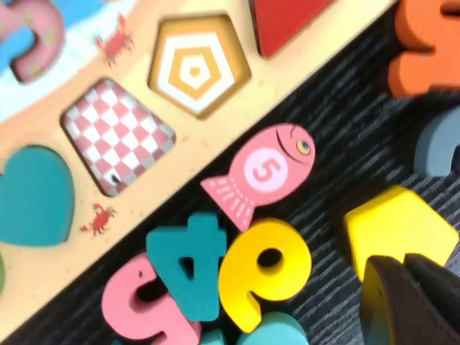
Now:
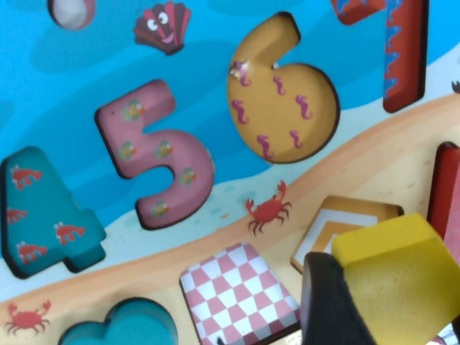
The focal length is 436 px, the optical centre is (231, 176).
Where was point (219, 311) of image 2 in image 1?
[106, 150]
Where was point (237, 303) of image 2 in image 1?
[120, 140]
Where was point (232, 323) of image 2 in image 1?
[121, 160]
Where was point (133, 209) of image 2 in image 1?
[9, 70]
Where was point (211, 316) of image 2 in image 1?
[101, 156]
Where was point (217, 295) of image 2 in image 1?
[100, 136]
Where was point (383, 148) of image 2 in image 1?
out of view
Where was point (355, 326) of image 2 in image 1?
on the gripper
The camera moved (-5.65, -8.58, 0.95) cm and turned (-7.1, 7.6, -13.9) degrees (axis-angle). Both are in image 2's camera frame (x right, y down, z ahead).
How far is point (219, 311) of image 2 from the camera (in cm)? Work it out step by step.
Same point in image 1: (106, 150)
Lens distortion: small
With the camera's turn undone = (106, 150) rotated by (7.1, -7.6, 13.9) degrees = (55, 54)
Parallax in y = 54 - 311 = -257 px
Pixels from centre = 54 - 176 = -122 px
Depth = (focal length * move down - pixels from centre * move ahead) / parallax = (436 * (-8.58) - (-122) * 0.95) / (-257) = (-3740.88 - (-115.9)) / (-257) = -3624.98 / (-257) = 14.1 cm
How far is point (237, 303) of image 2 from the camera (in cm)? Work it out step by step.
Same point in image 1: (120, 140)
Lens distortion: small
With the camera's turn undone = (120, 140) rotated by (7.1, -7.6, 13.9) degrees = (73, 48)
Parallax in y = 48 - 303 = -255 px
Pixels from centre = 48 - 176 = -128 px
Depth = (focal length * move down - pixels from centre * move ahead) / parallax = (436 * (-8.58) - (-128) * 0.95) / (-255) = (-3740.88 - (-121.6)) / (-255) = -3619.28 / (-255) = 14.2 cm
